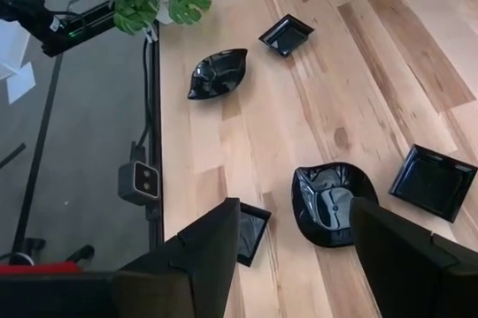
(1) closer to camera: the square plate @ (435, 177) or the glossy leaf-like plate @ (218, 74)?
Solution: the square plate
